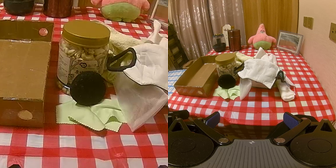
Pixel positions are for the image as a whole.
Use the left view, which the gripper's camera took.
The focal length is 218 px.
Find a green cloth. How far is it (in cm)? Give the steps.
Position in the image: (87, 115)
Opposite edges: (56, 111), (123, 116)
Size in pixels = sqrt((123 - 56)^2 + (116 - 111)^2) = 67 px
Real size: about 13.0 cm
Depth = focal length * real size / size in pixels = 218 * 13.0 / 67 = 42.3 cm
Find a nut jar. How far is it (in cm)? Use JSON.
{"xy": [85, 52], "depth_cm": 39.0}
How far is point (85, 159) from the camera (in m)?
0.335
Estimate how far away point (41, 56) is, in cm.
53.7
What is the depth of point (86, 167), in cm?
32.3
